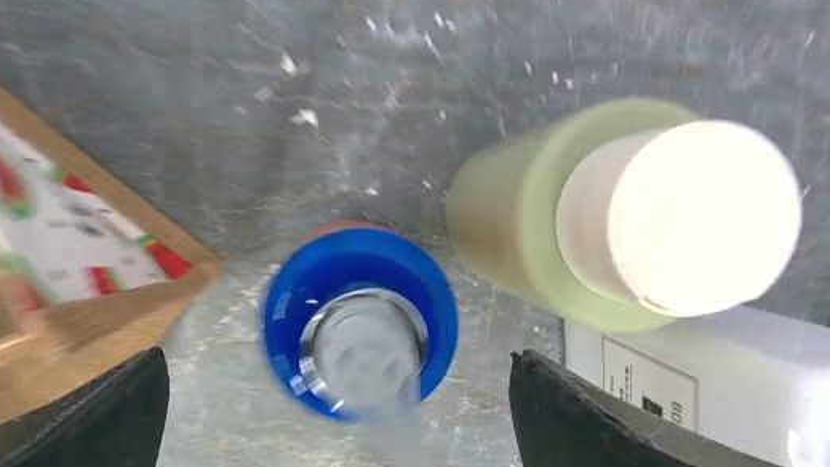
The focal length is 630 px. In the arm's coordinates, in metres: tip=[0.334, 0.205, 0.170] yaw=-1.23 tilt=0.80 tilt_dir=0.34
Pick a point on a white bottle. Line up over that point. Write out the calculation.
White bottle: pixel (728, 379)
Where the gripper would land: (335, 305)
Error right in the image ≈ 0.111 m
Error up in the image ≈ -0.007 m
Image right, in the arm's axes = (cos(yaw), sin(yaw)) = (cos(-1.23), sin(-1.23)) = (0.334, -0.942)
Image up, in the arm's axes = (-sin(yaw), cos(yaw)) = (0.942, 0.334)
Move = error right · image right + error up · image up = 0.111 · (0.334, -0.942) + (-0.007) · (0.942, 0.334) = (0.030, -0.107) m
Target = tip + move = (0.334, 0.205) + (0.030, -0.107) = (0.364, 0.098) m
Distance to move = √(0.030² + (-0.107)²) = 0.111 m
Lined up to begin with (within 0.02 m)? 0.111 ≥ 0.02, so no
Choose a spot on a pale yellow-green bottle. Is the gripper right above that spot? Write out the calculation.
Pale yellow-green bottle: pixel (522, 203)
Where the gripper would land: (335, 305)
Error right in the image ≈ 0.054 m
Error up in the image ≈ 0.041 m
Image right, in the arm's axes = (cos(yaw), sin(yaw)) = (cos(-1.23), sin(-1.23)) = (0.334, -0.942)
Image up, in the arm's axes = (-sin(yaw), cos(yaw)) = (0.942, 0.334)
Move = error right · image right + error up · image up = 0.054 · (0.334, -0.942) + 0.041 · (0.942, 0.334) = (0.057, -0.037) m
Target = tip + move = (0.334, 0.205) + (0.057, -0.037) = (0.391, 0.168) m
Distance to move = √(0.057² + (-0.037)²) = 0.068 m
Lined up (within 0.02 m)? 0.068 ≥ 0.02, so no
